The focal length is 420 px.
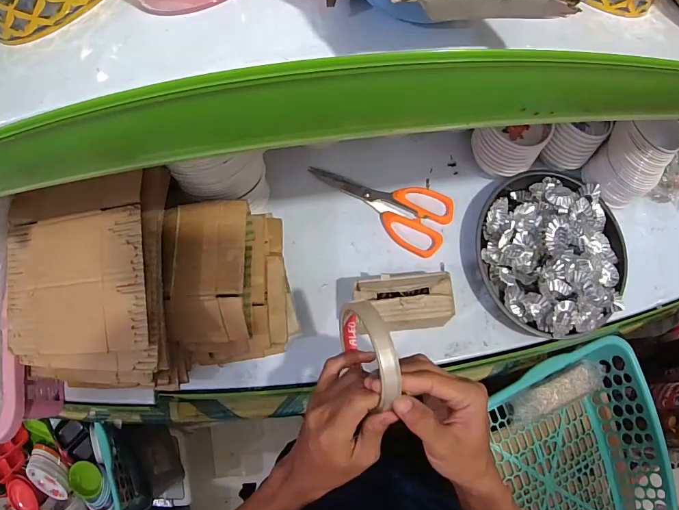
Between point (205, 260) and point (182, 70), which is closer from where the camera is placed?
point (182, 70)

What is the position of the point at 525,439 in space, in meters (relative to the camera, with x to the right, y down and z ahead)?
(0.310, 0.320, 0.614)

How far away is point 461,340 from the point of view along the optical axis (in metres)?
0.461

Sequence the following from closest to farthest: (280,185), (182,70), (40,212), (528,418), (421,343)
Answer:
(182,70)
(40,212)
(421,343)
(280,185)
(528,418)

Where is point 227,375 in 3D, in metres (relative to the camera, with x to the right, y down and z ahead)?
(-0.125, 0.137, 0.449)

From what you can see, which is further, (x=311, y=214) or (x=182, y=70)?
(x=311, y=214)

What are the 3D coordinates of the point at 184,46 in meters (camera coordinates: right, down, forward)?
(-0.064, -0.083, 0.146)

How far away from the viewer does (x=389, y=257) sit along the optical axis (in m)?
0.495

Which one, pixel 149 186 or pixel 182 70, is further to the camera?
pixel 149 186

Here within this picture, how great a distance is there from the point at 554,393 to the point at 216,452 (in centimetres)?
118.8

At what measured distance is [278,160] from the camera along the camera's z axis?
1.720ft

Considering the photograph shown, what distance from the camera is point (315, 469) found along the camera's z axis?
302mm

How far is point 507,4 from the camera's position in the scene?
111 mm

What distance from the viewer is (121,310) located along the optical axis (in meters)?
0.318

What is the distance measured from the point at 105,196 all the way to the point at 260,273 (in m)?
0.168

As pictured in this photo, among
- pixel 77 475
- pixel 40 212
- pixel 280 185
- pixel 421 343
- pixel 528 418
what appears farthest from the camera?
pixel 77 475

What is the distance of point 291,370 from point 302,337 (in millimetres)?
40

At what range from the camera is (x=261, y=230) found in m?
0.433

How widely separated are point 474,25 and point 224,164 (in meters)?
0.298

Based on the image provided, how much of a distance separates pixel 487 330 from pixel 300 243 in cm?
24.5

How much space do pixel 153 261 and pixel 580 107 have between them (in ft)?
1.142

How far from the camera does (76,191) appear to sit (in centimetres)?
33.5

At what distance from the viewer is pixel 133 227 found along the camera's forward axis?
1.099ft
